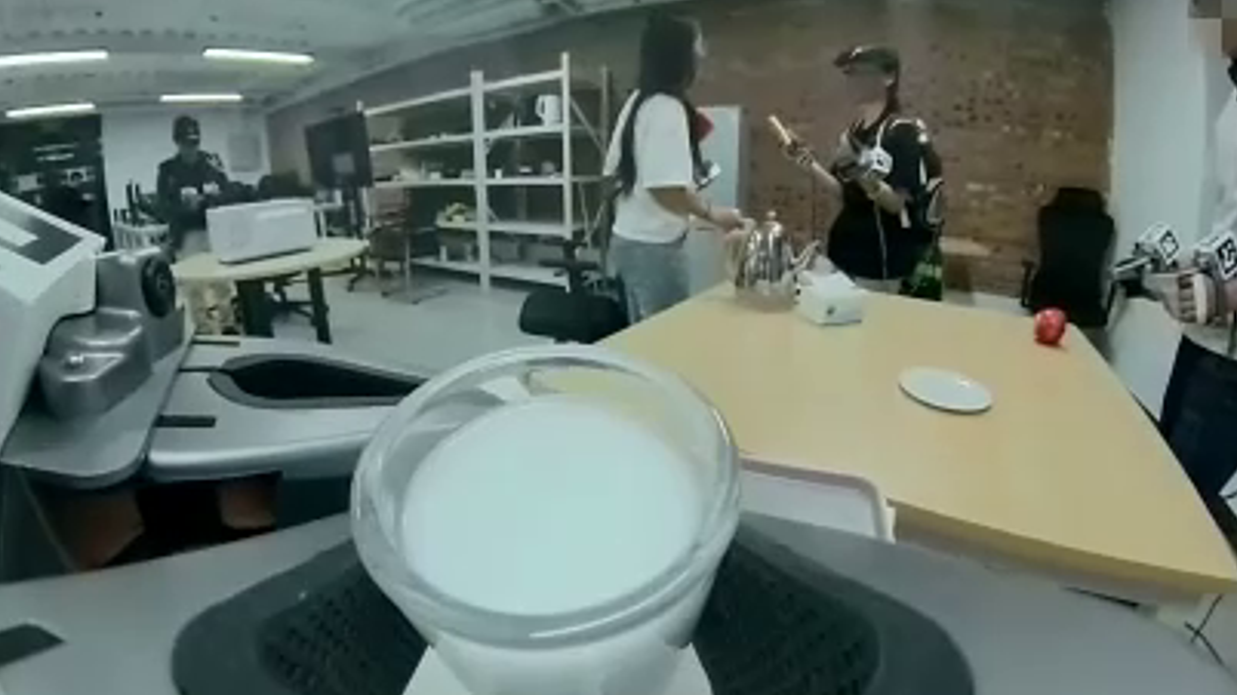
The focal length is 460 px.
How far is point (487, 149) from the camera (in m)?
4.263
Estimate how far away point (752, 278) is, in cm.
110.4
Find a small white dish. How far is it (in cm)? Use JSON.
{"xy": [940, 389], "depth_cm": 63.0}
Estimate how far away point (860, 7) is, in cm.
265.6
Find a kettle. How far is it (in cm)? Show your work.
Location: (761, 256)
Endpoints: (746, 296), (780, 227)
Span in pixels = sqrt((780 - 746)**2 + (296 - 227)**2) = 77 px
True span ~ 18.9 cm
Depth = focal length * true span / span in pixels = 460 * 18.9 / 77 = 112.9 cm
